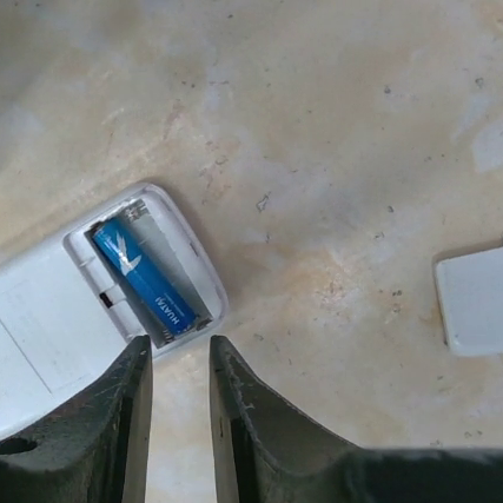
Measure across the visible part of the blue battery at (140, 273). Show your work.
Physical size ≈ 4.3 cm
Edges: (102, 225), (186, 330)
Size in pixels = √((186 − 102)² + (330 − 225)²) = 134 px
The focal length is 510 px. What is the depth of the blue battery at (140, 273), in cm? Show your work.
Depth = focal length × physical size ÷ size in pixels = 510 × 4.3 ÷ 134 = 16.4 cm
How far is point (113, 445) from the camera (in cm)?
7.9
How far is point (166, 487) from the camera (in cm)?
20.3
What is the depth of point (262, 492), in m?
0.06
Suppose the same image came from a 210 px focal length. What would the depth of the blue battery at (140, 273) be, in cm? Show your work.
Depth = focal length × physical size ÷ size in pixels = 210 × 4.3 ÷ 134 = 6.7 cm
